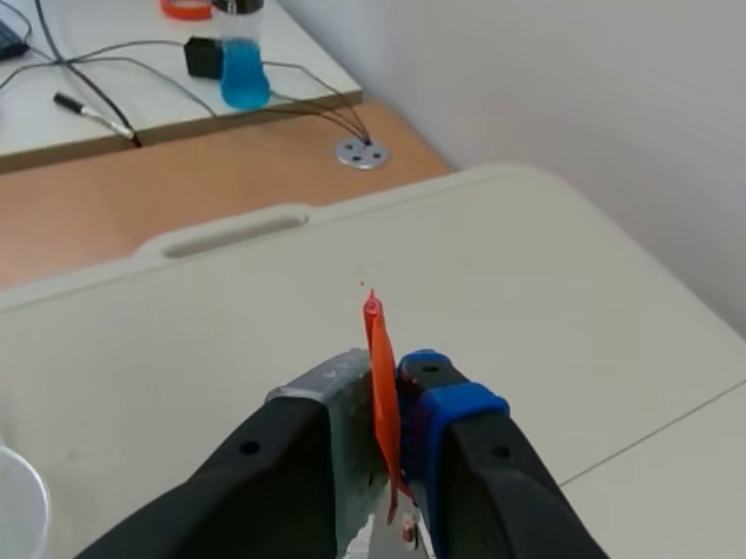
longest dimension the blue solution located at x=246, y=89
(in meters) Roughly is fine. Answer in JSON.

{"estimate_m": 0.09}

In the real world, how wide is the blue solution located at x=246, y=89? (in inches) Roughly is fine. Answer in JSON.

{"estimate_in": 2}

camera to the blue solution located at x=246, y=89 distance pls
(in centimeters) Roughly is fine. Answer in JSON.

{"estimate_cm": 90}

